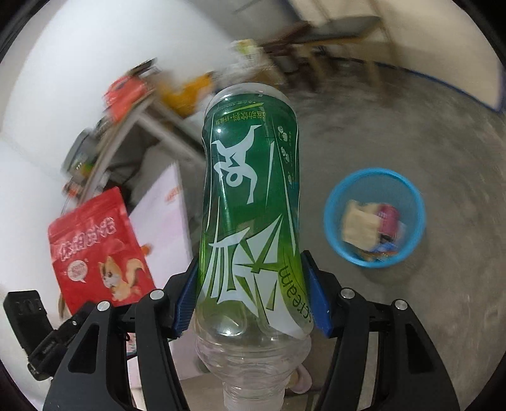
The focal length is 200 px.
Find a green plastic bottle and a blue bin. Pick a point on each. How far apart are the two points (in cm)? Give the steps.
Green plastic bottle: pixel (253, 321), depth ≈ 7.5 cm
Blue bin: pixel (369, 184), depth ≈ 45.1 cm
Offset in the image plane ≈ 34.0 cm
Depth offset = 45.1 - 7.5 = 37.6 cm
Distance = √(offset in the image plane² + depth offset²) = √(34.0² + 37.6²) = 50.7 cm
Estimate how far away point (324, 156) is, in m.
0.810
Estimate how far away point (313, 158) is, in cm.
84.9
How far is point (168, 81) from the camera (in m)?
1.529
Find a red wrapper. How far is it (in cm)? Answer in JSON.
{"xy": [99, 263], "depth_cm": 17.7}
